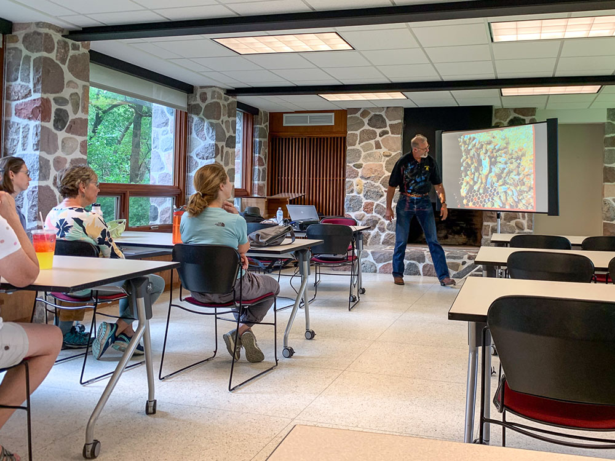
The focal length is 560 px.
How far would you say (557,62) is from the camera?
5.92 m

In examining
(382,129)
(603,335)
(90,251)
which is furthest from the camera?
(382,129)

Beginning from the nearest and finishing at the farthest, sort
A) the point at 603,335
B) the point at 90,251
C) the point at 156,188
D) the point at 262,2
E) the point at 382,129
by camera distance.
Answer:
the point at 603,335 < the point at 90,251 < the point at 262,2 < the point at 156,188 < the point at 382,129

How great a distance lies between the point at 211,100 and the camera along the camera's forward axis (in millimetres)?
7629

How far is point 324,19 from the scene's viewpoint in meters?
4.49

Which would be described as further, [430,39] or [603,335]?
[430,39]

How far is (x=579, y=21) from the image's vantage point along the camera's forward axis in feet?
15.2

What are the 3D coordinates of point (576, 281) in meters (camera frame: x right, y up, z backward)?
(1.38, -0.26, -2.88)

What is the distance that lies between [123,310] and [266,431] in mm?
1596

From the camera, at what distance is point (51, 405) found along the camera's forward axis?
9.20 ft

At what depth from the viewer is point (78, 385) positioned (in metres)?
3.10

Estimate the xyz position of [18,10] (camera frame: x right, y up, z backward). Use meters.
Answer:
(-2.36, 1.80, -4.59)

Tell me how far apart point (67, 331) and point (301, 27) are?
296cm

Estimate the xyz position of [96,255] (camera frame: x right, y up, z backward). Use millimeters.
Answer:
(-1185, -140, -3156)

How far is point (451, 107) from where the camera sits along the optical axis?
8625mm

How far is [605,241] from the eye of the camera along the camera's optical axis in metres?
4.23

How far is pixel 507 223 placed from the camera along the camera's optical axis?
8578mm

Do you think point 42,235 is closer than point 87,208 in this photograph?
Yes

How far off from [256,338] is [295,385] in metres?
0.86

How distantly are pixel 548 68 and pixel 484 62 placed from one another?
0.82 metres

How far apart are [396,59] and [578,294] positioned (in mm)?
4284

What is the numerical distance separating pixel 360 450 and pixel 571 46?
18.1 feet

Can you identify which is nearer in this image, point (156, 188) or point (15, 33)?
point (15, 33)
